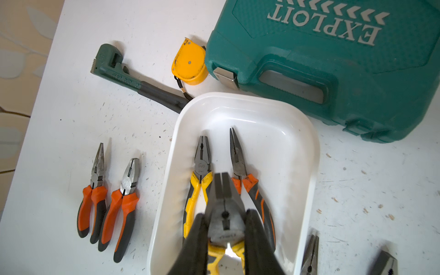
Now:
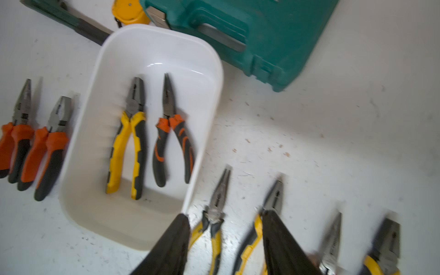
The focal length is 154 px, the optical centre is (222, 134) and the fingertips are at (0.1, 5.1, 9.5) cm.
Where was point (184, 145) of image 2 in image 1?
[263, 211]
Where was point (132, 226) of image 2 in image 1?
out of view
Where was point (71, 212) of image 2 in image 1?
out of view
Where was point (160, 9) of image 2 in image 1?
[229, 70]
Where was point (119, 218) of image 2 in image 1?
out of view
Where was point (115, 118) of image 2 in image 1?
[186, 180]
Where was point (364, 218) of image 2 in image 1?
out of view
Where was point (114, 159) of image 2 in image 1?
[187, 223]
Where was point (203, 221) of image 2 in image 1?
out of view
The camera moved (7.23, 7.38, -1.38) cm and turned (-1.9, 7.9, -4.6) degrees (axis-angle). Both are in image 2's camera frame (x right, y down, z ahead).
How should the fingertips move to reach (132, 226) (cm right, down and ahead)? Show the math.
Same point in image 1: out of view, so can't triangulate
Estimated depth ≈ 20.4 cm
Right of the camera ≈ -12.0 cm
Down from the camera ≈ 11.4 cm
From the fingertips = (right, down, depth) - fingertips = (-12.0, 11.4, 20.4) - (0.1, 5.1, 9.5) = (-12.1, 6.3, 10.9) cm
Would the fingertips close on that exact spot? no
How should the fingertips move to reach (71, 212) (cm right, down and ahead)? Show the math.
Same point in image 1: out of view, so can't triangulate
Estimated depth ≈ 18.6 cm
Right of the camera ≈ -18.3 cm
Down from the camera ≈ 8.7 cm
From the fingertips = (right, down, depth) - fingertips = (-18.3, 8.7, 18.6) - (0.1, 5.1, 9.5) = (-18.4, 3.6, 9.1) cm
Would the fingertips close on that exact spot? no
